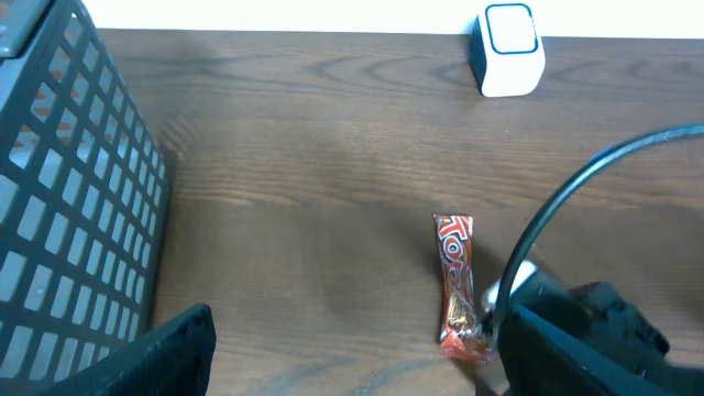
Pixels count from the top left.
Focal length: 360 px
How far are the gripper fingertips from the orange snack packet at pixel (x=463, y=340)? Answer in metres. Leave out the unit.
0.301
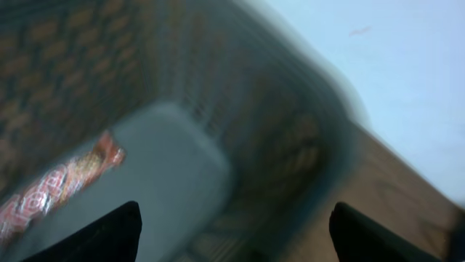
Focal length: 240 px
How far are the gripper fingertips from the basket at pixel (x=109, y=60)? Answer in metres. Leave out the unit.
0.282
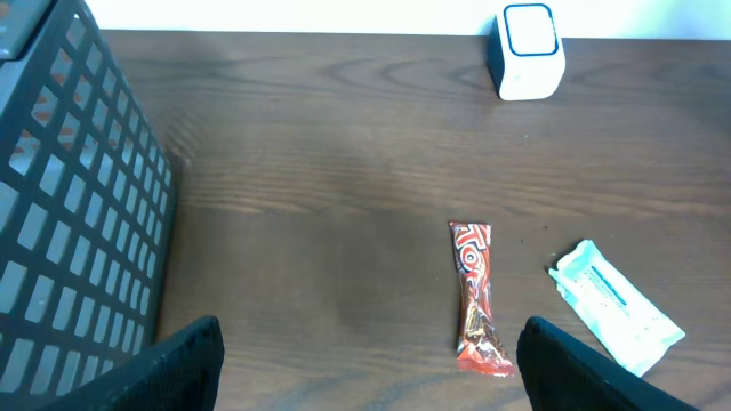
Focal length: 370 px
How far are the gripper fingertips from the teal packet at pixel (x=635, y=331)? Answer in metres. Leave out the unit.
0.398
